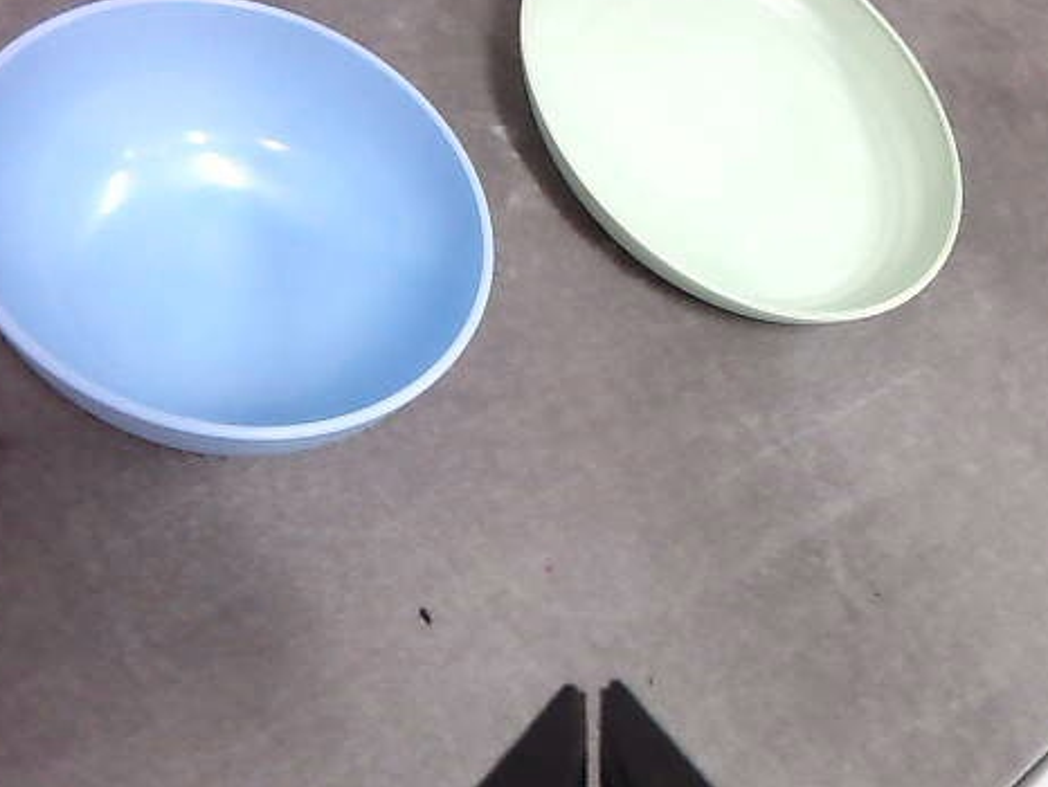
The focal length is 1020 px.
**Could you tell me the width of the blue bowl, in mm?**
approx. 133 millimetres

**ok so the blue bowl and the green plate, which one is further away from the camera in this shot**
the green plate

